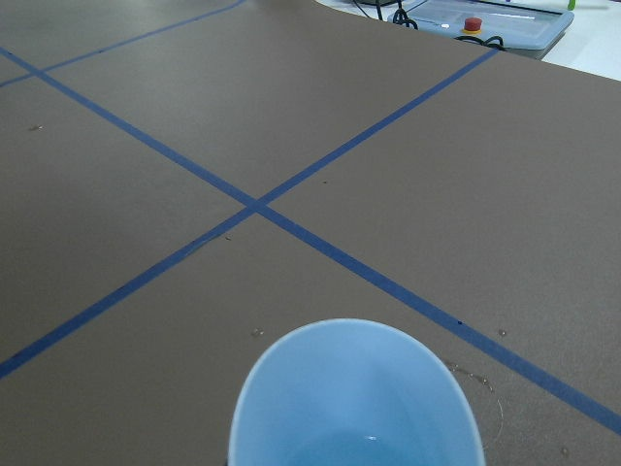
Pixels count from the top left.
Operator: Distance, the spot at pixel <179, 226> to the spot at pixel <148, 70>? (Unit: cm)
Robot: Around 29.7 centimetres
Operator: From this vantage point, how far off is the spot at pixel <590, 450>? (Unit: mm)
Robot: Around 209 millimetres
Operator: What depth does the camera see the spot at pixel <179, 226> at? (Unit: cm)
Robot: Around 33.3 centimetres
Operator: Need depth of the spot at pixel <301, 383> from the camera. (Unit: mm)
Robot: Around 178 millimetres
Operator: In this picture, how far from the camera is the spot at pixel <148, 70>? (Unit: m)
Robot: Around 0.539 metres
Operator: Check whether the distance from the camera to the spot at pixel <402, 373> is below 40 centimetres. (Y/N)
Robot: Y
